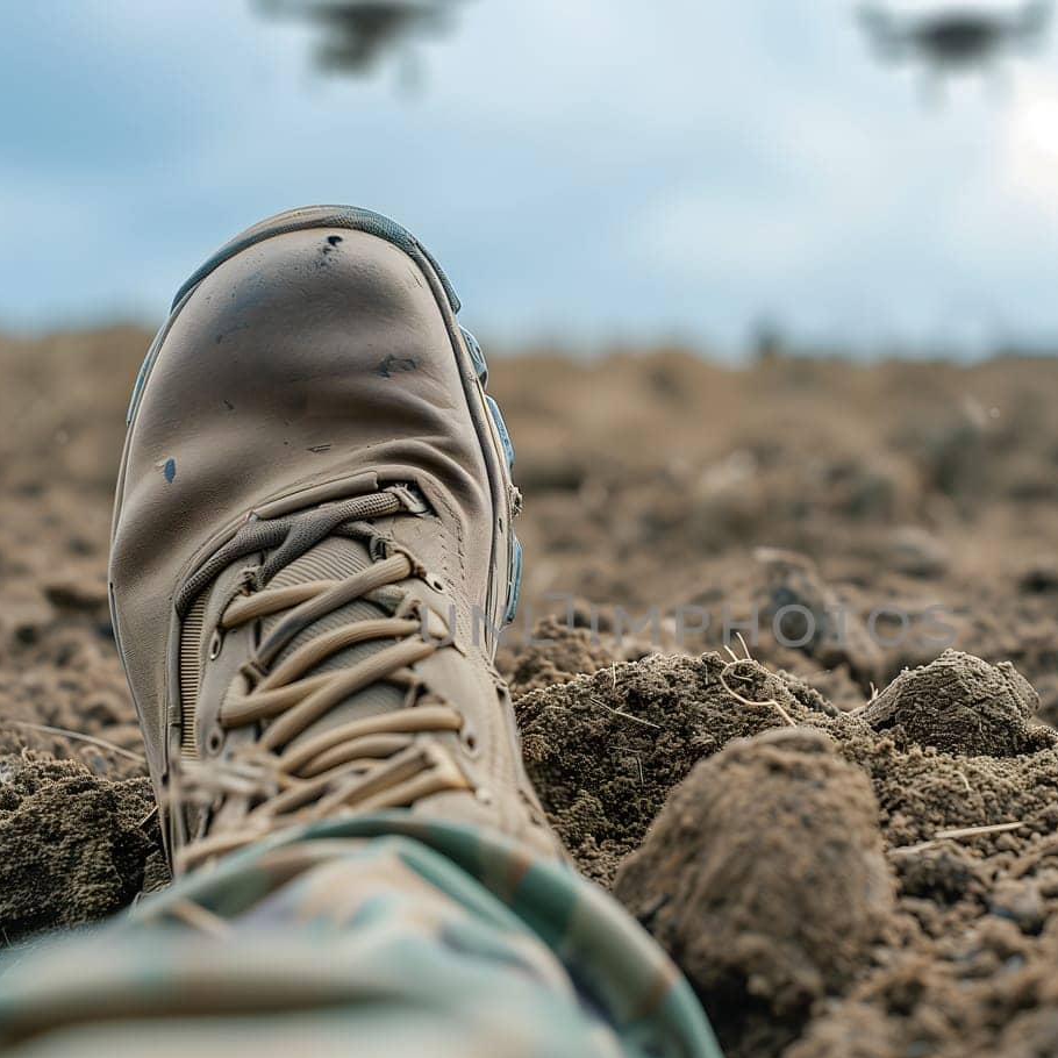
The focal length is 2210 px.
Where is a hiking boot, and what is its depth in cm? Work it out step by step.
Location: (316, 548)
Edges: (305, 213), (333, 815)
Apparent size = sqrt((333 - 305)^2 + (815 - 213)^2) = 603 px
Real size: about 20.6 cm
Depth = focal length * real size / apparent size = 2210 * 20.6 / 603 = 75.5 cm
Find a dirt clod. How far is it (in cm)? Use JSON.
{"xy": [766, 883], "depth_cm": 54.9}
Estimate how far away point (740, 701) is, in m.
0.700
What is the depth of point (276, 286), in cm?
79.2
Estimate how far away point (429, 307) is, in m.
0.827
